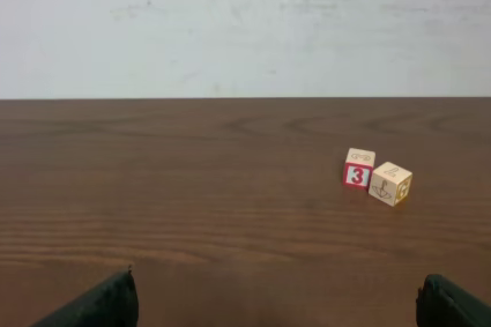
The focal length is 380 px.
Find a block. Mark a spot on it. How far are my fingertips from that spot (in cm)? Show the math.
Where the fingertips would meet: at (274, 293), depth: about 9.5 cm
Block: at (393, 177), depth: about 37.3 cm
Ahead = object depth - fingertip depth = 37.3 - 9.5 = 27.8 cm
Right of the fingertips: about 11.5 cm
Down from the fingertips: about -1.7 cm
Straight-line distance = sqrt(ahead^2 + right^2 + down^2) = sqrt(27.8^2 + 11.5^2 + (-1.7)^2) = 30.1 cm
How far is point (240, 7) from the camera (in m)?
0.541
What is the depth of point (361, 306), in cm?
28.3
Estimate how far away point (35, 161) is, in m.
0.454
